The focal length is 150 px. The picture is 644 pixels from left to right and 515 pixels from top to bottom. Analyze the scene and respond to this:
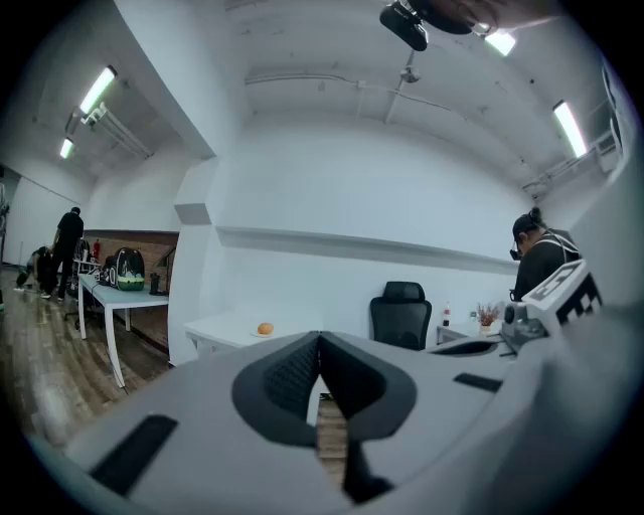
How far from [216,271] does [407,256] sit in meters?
1.78

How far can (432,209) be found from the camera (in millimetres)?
1218

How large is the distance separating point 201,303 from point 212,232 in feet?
2.05

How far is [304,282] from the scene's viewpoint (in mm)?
1266

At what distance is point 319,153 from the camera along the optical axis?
1.30 m

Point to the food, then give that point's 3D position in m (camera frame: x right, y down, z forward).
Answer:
(265, 328), at (-0.333, 0.415, 0.805)

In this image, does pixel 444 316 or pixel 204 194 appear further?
pixel 444 316

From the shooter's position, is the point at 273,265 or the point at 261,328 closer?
the point at 261,328

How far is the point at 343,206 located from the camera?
1.21 meters

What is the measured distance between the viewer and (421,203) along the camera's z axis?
122.5cm

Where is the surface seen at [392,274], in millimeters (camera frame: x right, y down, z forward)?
(631, 151, 1281)

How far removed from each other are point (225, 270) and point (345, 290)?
1.11 metres

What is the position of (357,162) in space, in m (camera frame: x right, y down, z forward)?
(0.336, -0.905, 1.288)

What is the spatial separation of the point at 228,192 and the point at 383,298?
168.7 cm

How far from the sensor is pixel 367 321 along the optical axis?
3.982 ft

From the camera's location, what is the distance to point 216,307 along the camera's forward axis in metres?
1.22

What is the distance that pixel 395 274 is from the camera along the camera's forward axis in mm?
1281

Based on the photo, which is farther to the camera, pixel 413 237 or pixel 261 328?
pixel 413 237
